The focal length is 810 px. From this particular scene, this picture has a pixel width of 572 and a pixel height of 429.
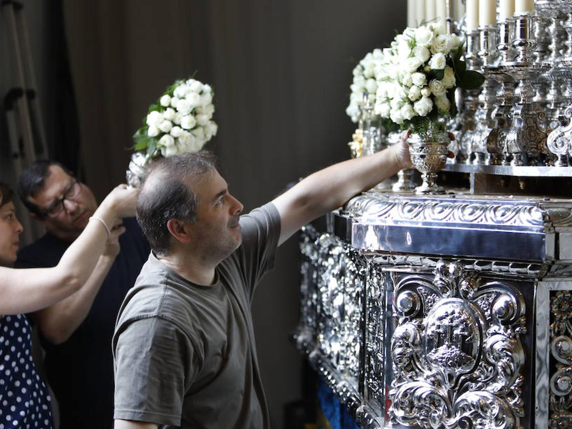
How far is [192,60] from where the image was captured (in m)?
3.80

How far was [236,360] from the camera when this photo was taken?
211cm

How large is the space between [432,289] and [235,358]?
56 centimetres

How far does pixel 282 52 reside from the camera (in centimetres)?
386

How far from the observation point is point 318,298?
3270 millimetres

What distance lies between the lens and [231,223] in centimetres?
218

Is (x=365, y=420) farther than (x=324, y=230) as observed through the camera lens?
No

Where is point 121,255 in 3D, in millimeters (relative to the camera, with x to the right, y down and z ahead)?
(-646, 160, 3175)

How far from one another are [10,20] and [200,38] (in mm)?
864

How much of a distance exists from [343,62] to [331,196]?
1494 millimetres

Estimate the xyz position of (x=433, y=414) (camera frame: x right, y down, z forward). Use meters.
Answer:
(0.39, 0.53, 2.16)

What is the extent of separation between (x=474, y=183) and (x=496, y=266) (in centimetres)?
54

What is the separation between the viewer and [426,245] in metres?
2.14

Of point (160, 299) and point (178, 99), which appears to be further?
point (178, 99)

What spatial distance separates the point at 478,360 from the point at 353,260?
63 centimetres

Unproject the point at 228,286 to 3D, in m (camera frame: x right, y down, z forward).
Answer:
(-0.16, 0.20, 2.29)

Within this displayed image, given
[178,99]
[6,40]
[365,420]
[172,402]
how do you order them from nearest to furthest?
[172,402]
[365,420]
[178,99]
[6,40]

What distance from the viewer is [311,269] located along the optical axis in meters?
3.41

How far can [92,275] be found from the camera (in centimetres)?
281

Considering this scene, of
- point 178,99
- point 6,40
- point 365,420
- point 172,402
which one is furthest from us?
point 6,40

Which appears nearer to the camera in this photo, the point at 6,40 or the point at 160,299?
the point at 160,299

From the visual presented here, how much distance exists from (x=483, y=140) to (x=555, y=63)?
31 cm

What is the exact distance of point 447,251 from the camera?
211 cm
